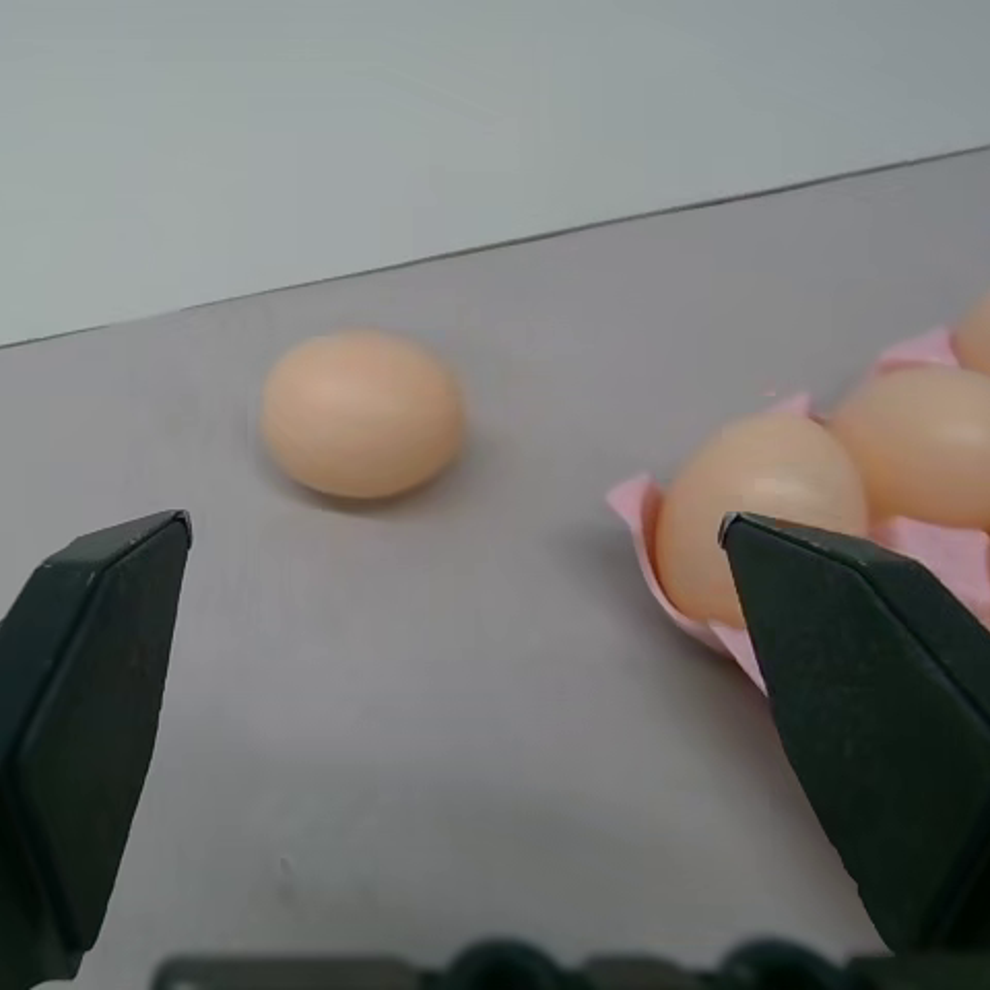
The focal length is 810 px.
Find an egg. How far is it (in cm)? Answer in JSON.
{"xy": [364, 415], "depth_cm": 19.1}
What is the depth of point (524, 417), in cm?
21.8
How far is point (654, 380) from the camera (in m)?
0.225
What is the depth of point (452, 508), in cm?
20.0
